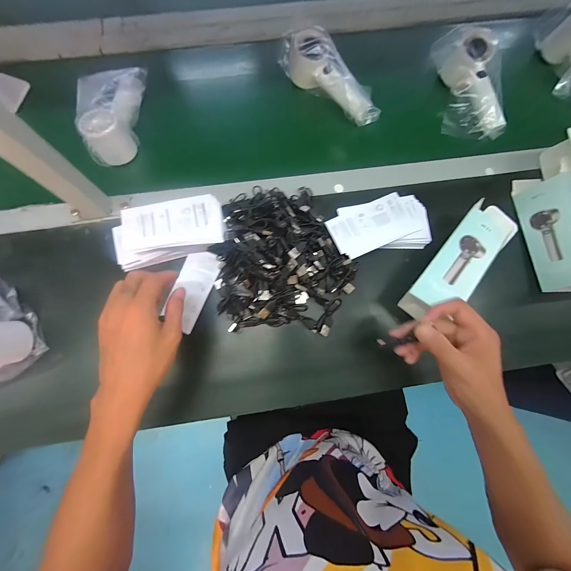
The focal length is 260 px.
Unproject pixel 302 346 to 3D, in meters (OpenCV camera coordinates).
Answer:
(0.049, 0.181, 0.771)

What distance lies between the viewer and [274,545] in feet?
0.727

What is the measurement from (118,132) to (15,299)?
0.913 feet

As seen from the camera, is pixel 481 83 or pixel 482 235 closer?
pixel 482 235

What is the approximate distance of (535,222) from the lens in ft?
1.304

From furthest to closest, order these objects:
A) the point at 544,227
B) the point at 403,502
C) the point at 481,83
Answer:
the point at 481,83 > the point at 544,227 > the point at 403,502

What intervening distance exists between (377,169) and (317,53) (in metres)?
0.200

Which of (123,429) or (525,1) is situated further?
(525,1)

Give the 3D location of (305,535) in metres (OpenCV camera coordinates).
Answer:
(0.017, 0.215, 0.225)

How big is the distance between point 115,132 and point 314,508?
536 mm

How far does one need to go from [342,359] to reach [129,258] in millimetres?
583

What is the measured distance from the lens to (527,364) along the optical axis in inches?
30.59

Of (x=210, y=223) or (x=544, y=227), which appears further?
(x=544, y=227)

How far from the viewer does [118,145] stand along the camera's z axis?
396mm

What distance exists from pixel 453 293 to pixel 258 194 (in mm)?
299

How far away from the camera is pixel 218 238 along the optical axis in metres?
0.346

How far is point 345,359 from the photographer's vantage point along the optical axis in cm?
73.1

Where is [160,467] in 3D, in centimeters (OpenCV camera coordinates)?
(-24.3, 35.6, 51.1)

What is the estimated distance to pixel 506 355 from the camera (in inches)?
32.99

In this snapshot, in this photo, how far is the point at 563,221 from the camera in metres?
0.366

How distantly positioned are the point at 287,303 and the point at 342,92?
34.9 centimetres

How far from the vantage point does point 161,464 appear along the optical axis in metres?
0.513

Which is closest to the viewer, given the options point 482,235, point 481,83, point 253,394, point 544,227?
point 482,235
